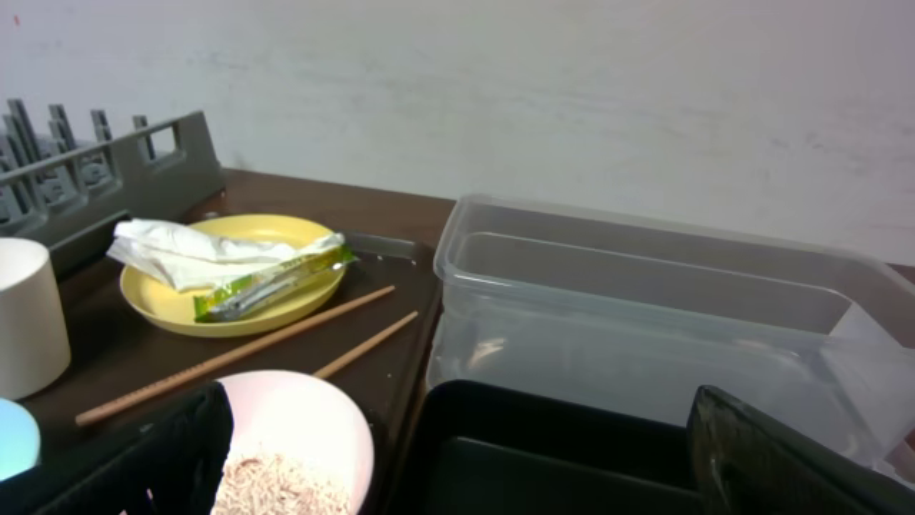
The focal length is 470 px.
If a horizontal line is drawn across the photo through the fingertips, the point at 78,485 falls below it.
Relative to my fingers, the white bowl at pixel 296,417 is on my left.
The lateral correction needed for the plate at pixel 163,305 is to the left.
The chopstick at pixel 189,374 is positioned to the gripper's left.
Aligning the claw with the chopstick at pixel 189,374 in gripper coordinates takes 17.9 centimetres left and 13.0 centimetres down.
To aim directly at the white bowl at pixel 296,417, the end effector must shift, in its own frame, down.
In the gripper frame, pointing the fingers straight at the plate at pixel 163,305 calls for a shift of 23.6 centimetres left and 12.1 centimetres down.
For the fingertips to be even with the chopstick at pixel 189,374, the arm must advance 17.6 centimetres.
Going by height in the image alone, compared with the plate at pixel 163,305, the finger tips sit lower.
